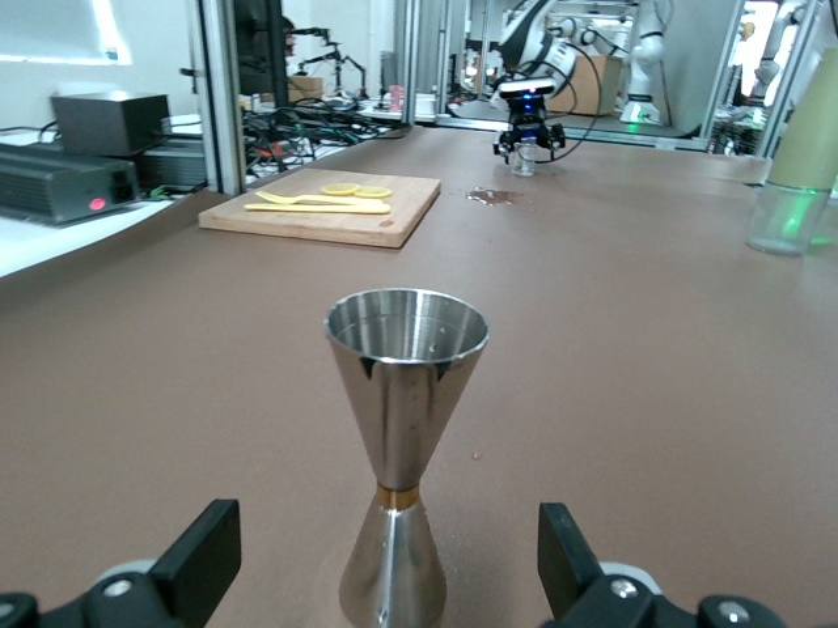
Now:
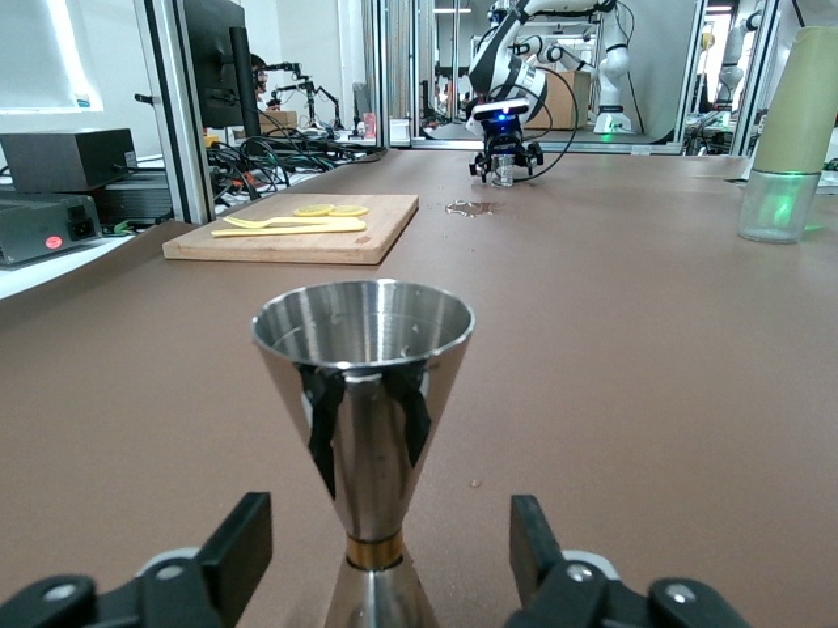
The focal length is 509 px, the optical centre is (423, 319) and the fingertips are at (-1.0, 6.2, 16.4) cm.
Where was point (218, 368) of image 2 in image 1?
[253, 337]
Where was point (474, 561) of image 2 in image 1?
[471, 518]
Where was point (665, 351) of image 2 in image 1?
[661, 352]
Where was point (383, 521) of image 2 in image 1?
[407, 476]
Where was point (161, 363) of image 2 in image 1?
[202, 328]
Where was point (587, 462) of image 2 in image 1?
[576, 447]
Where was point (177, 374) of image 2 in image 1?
[216, 340]
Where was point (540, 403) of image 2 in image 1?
[539, 392]
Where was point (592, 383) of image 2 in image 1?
[589, 377]
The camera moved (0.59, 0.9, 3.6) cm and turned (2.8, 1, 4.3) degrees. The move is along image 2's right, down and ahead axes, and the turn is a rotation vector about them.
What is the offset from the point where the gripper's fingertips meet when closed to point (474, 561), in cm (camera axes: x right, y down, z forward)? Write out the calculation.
Same point in image 1: (471, 518)
Lens distortion: small
Without the rotation = (471, 518) rotated by (-2.8, -1, -4.3) degrees = (479, 543)
Parallax in y = 543 - 561 = -18 px
Pixels from centre = 543 - 319 = 224 px
Depth = (focal length * move down - pixels from centre * move ahead) / parallax = (509 * 0.9 - 224 * 3.6) / (-18) = (458.1 - 806.4) / (-18) = -348.3 / (-18) = 19.4 cm
Right of the camera = (x - centre x) * depth / focal length = (474 - 423) * 19.4 / 509 = 1.9 cm
Down from the camera = (y - centre y) * depth / focal length = (561 - 319) * 19.4 / 509 = 9.2 cm
From the fingertips = (right, down, depth) - fingertips = (1.9, 9.2, 19.4) - (-1.0, 6.2, 16.4) = (2.9, 3.0, 3.0) cm
Between the fingers? no
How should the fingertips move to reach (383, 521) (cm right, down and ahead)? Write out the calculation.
Same point in image 1: (407, 476)
Lens distortion: small
Without the rotation = (407, 476) rotated by (-2.8, -1, -4.3) degrees = (411, 505)
Parallax in x = 411 - 383 = 28 px
Pixels from centre = 411 - 423 = -12 px
Depth = (focal length * move right - pixels from centre * move ahead) / parallax = (509 * 0.59 - (-12) * 3.6) / 28 = (300.31 - (-43.2)) / 28 = 343.51 / 28 = 12.3 cm
Right of the camera = (x - centre x) * depth / focal length = (383 - 423) * 12.3 / 509 = -1.0 cm
Down from the camera = (y - centre y) * depth / focal length = (521 - 319) * 12.3 / 509 = 4.9 cm
From the fingertips = (right, down, depth) - fingertips = (-1.0, 4.9, 12.3) - (-1.0, 6.2, 16.4) = (0.0, -1.3, -4.1) cm
Between the fingers? maybe
